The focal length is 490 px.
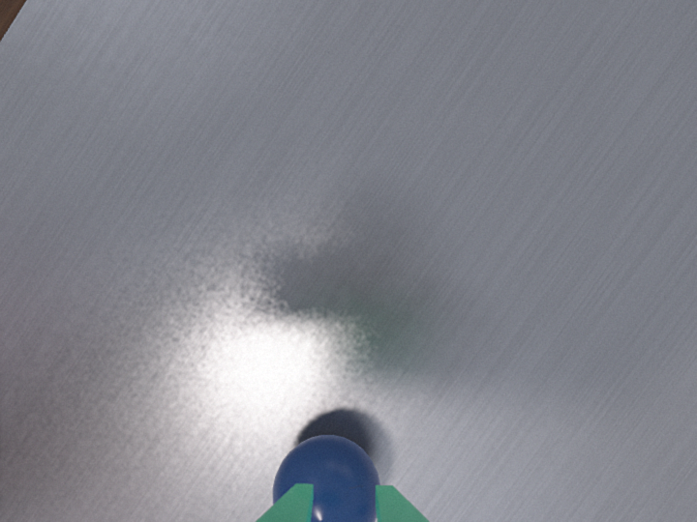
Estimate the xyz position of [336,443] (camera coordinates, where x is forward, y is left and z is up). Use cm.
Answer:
(15.9, 0.4, -5.9)

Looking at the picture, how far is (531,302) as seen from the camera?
0.18 meters

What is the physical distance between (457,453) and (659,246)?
0.339ft

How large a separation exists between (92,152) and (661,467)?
0.771ft

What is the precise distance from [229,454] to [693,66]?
215 millimetres

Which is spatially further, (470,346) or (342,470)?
(470,346)

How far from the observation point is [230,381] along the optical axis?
180mm

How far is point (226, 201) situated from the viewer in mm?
178

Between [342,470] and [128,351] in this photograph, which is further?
[128,351]

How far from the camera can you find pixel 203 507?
18.2cm

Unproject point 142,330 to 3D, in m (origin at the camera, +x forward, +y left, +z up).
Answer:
(0.181, 0.076, -0.025)

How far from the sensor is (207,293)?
0.18m

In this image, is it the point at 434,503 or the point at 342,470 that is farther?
the point at 434,503

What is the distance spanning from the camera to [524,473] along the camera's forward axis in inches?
7.00

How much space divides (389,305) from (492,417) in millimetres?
55

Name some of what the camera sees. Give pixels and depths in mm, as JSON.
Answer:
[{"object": "ball", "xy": [331, 478], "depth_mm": 148}]

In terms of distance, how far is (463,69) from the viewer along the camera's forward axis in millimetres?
174

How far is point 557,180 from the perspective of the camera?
0.17 meters
